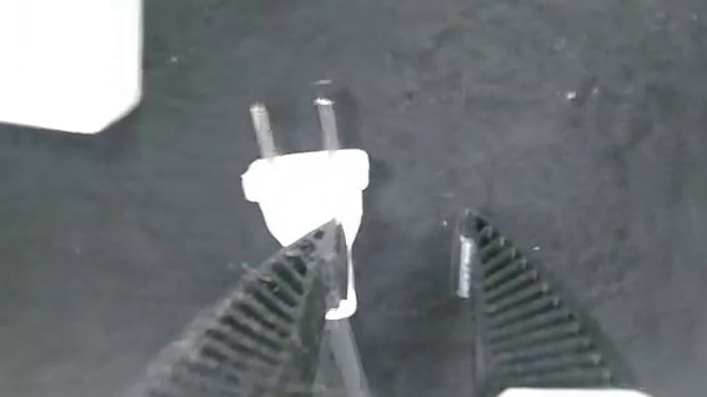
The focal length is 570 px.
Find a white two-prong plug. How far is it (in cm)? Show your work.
Location: (309, 189)
Edges: (249, 200), (361, 210)
Span in pixels = √((361 − 249)² + (210 − 200)²) = 112 px
True span ≈ 2.5 cm
Depth = focal length × true span ÷ span in pixels = 570 × 2.5 ÷ 112 = 12.7 cm
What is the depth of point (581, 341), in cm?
9.0
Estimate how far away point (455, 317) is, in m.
0.142
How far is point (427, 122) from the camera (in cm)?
12.3
